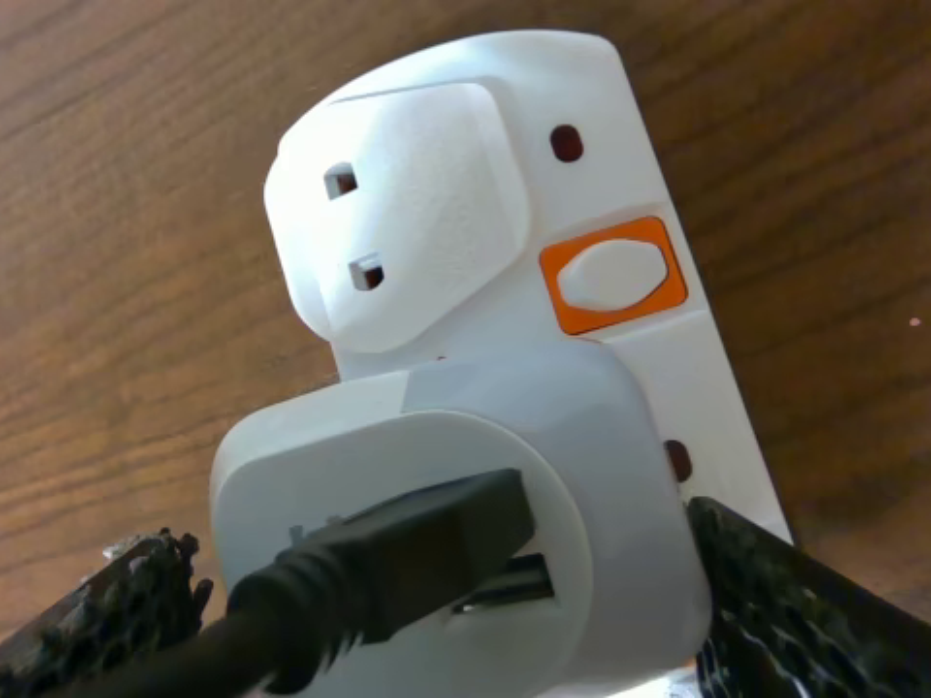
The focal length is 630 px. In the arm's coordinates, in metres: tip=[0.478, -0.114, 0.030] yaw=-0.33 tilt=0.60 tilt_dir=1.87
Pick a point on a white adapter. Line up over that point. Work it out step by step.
White adapter: pixel (536, 410)
Where the gripper would land: (405, 576)
Gap right in the picture ~ 0.022 m
Gap up in the picture ~ 0.026 m
Picture right, in the arm's axes = (cos(yaw), sin(yaw)) = (cos(-0.33), sin(-0.33)) = (0.946, -0.324)
Picture up, in the arm's axes = (-sin(yaw), cos(yaw)) = (0.324, 0.946)
Move = gap right * picture right + gap up * picture up = 0.022 * (0.946, -0.324) + 0.026 * (0.324, 0.946) = (0.029, 0.017) m
New position = tip + move = (0.478, -0.114) + (0.029, 0.017) = (0.507, -0.097) m
Length of the move = sqrt(0.029**2 + 0.017**2) = 0.034 m
Lined up before moving (within 0.02 m)? 0.034 >= 0.02, so no
